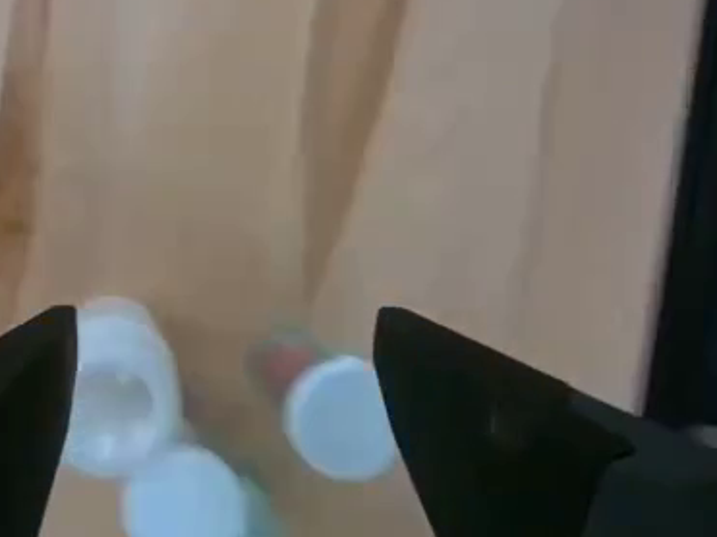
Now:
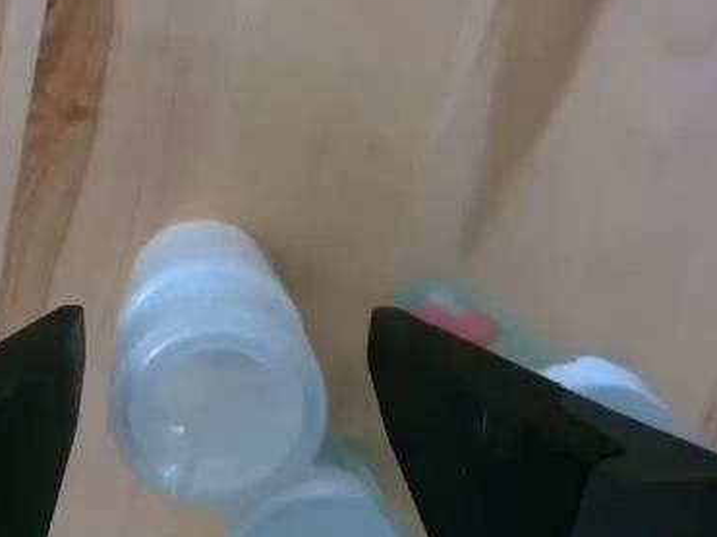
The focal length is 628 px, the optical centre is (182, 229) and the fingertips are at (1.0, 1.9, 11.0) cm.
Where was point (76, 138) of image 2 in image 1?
[16, 245]
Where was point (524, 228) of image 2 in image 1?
[342, 284]
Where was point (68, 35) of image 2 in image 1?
[8, 174]
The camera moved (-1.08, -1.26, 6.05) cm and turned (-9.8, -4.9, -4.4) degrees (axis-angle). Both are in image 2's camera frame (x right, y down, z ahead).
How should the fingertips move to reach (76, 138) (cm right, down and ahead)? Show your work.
Same point in image 1: (16, 245)
Lens distortion: small
With the camera's turn undone = (16, 245) rotated by (9.8, 4.9, 4.4) degrees = (74, 127)
Shift in y = 127 - 138 = -11 px
Pixels from centre = 127 - 229 = -102 px
Depth = (focal length * move down - pixels from centre * move ahead) / shift = (628 * (-1.26) - (-102) * 6.05) / (-11) = (-791.28 - (-617.1)) / (-11) = -174.18 / (-11) = 15.8 cm
Right of the camera = (x - centre x) * depth / focal length = (76 - 182) * 15.8 / 628 = -2.7 cm
Down from the camera = (y - centre y) * depth / focal length = (138 - 229) * 15.8 / 628 = -2.3 cm
Offset = (right, down, depth) - fingertips = (-2.7, -2.3, 15.8) - (1.0, 1.9, 11.0) = (-3.7, -4.2, 4.8) cm
Would the fingertips close on that exact spot? no
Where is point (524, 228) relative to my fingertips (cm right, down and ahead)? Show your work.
Same point in image 1: (342, 284)
Lens distortion: small
With the camera's turn undone = (342, 284) rotated by (9.8, 4.9, 4.4) degrees = (400, 191)
Shift in x = 400 - 524 = -124 px
Pixels from centre = 400 - 182 = 218 px
Depth = (focal length * move right - pixels from centre * move ahead) / shift = (628 * (-1.08) - 218 * 6.05) / (-124) = (-678.24 - 1318.9) / (-124) = -1997.14 / (-124) = 16.1 cm
Right of the camera = (x - centre x) * depth / focal length = (524 - 182) * 16.1 / 628 = 8.8 cm
Down from the camera = (y - centre y) * depth / focal length = (228 - 229) * 16.1 / 628 = 0.0 cm
Offset = (right, down, depth) - fingertips = (8.8, 0.0, 16.1) - (1.0, 1.9, 11.0) = (7.8, -1.9, 5.1) cm
Would the fingertips close on that exact spot? no
